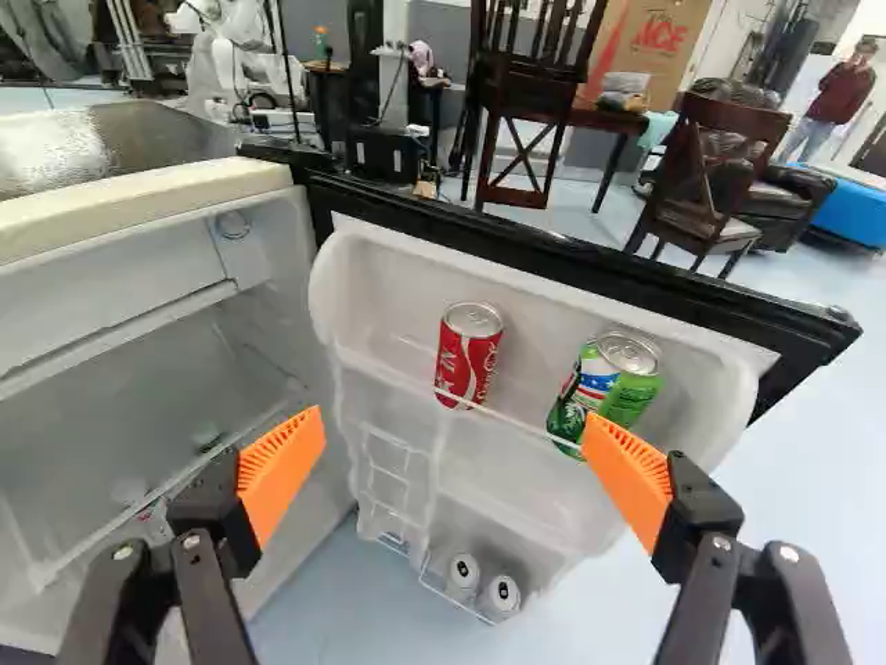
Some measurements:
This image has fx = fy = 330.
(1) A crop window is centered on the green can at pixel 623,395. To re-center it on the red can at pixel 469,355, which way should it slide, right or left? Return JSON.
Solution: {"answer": "left"}
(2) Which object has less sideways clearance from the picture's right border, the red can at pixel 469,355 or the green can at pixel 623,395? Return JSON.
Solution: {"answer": "the green can"}
